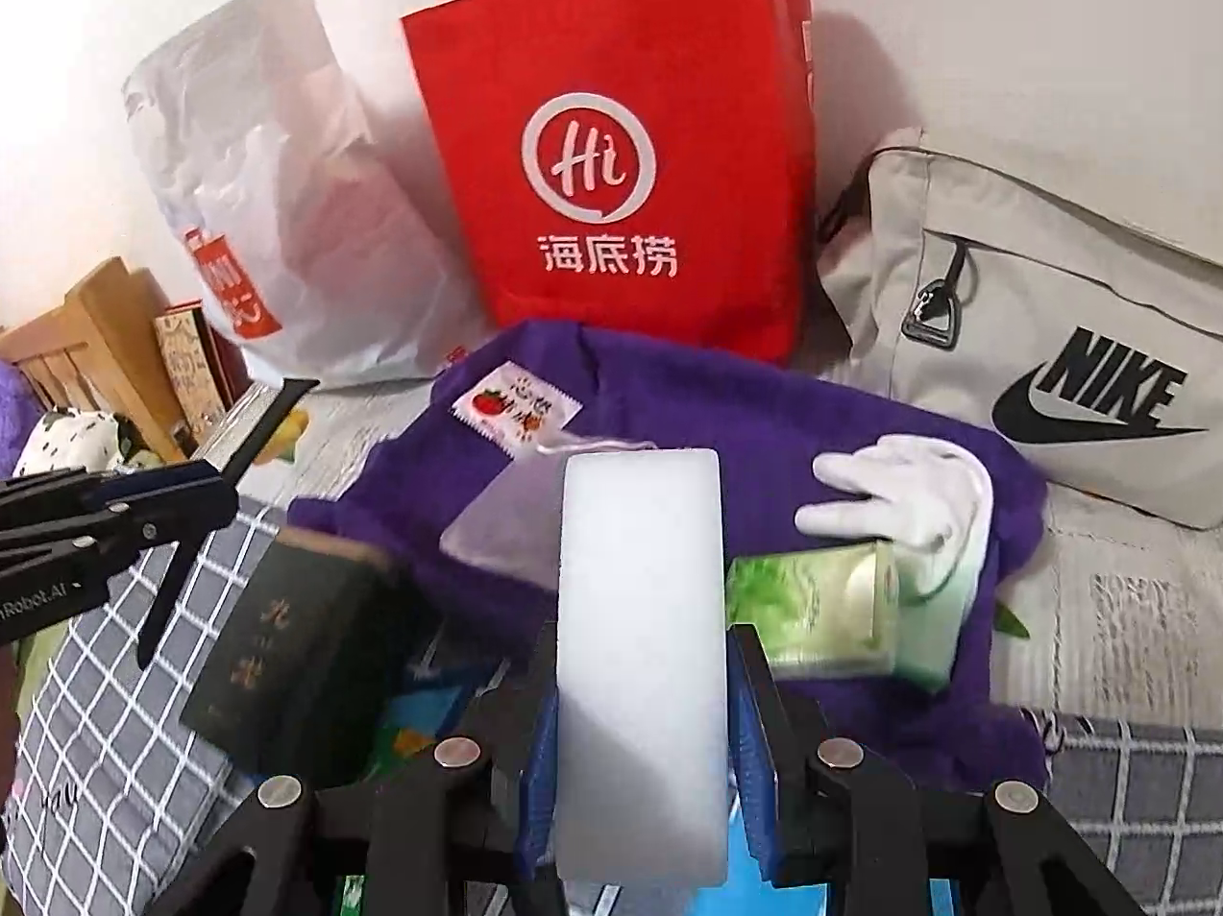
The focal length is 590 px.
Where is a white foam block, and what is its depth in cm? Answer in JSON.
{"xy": [644, 571], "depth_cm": 9.8}
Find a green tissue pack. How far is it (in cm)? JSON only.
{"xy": [819, 610], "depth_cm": 23.0}
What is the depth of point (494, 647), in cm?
26.6
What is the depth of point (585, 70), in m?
0.259
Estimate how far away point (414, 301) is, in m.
0.399
